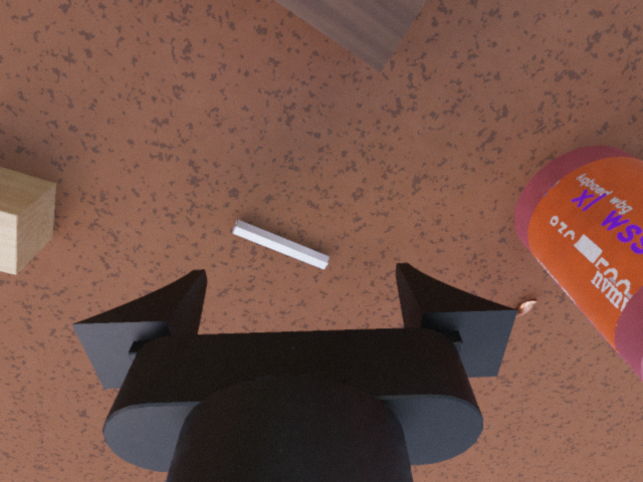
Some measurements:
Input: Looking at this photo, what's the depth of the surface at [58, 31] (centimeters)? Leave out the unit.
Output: 15.5
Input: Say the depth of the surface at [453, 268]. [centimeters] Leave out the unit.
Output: 22.4
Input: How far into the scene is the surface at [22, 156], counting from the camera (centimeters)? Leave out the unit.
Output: 18.0
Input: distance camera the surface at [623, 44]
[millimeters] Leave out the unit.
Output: 167
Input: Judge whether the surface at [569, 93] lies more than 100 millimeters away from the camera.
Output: Yes
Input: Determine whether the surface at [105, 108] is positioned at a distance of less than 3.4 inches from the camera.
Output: No
